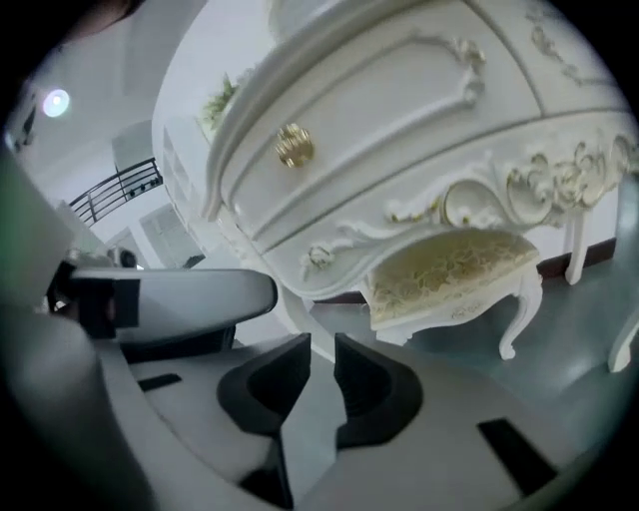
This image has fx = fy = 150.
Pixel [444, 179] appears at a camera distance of 0.083 m.
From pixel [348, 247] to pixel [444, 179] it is 0.100 m.
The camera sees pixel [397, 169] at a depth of 0.096 m.
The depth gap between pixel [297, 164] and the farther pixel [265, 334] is 0.867 m.
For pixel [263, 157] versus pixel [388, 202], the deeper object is pixel [263, 157].
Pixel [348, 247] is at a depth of 0.148 m.
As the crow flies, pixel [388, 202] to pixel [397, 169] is 0.026 m.
